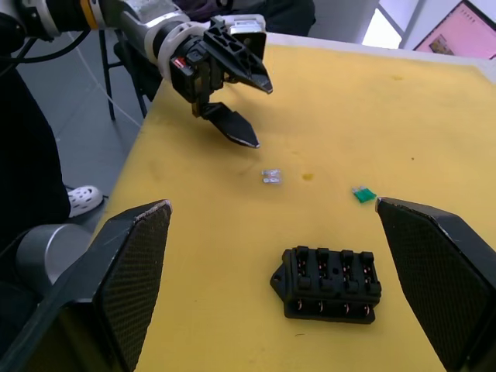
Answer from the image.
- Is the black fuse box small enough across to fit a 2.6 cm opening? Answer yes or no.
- no
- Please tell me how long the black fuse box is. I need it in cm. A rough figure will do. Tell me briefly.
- close to 8 cm
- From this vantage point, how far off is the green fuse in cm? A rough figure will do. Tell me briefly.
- Depth: 30 cm.
